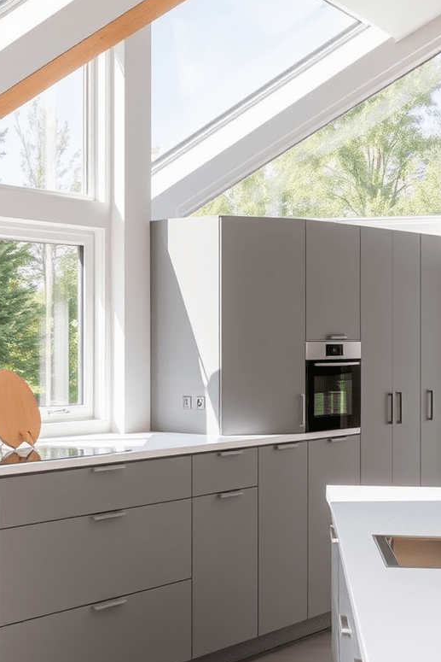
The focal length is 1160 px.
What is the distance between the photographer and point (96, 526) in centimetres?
393

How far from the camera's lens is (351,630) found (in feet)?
7.40

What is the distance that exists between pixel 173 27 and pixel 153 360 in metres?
1.51

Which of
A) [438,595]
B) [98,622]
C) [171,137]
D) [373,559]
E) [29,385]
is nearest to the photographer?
[438,595]

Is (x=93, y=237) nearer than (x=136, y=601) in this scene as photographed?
No

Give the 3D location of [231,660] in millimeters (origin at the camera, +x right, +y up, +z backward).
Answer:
(45, -1340, -4642)

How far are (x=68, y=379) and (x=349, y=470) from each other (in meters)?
1.40

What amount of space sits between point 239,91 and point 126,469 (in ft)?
8.33

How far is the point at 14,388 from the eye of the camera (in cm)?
417

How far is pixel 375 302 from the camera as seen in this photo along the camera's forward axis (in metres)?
5.75

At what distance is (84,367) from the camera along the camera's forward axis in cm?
517

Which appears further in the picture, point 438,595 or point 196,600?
point 196,600

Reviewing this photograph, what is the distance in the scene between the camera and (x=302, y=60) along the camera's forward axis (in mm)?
6230

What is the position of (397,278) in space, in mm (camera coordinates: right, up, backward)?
(893, 261, -5898)

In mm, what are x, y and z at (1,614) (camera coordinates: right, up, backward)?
(-680, -877, -3544)

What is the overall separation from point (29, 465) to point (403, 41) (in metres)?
3.89

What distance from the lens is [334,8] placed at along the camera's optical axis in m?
6.10

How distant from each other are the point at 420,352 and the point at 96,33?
244 centimetres

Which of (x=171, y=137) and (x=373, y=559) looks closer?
(x=373, y=559)

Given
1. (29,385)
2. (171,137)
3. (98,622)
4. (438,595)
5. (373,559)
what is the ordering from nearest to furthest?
(438,595) < (373,559) < (98,622) < (29,385) < (171,137)

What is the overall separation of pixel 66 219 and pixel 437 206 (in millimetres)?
2439

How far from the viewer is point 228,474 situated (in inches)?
181

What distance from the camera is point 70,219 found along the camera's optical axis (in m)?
5.04
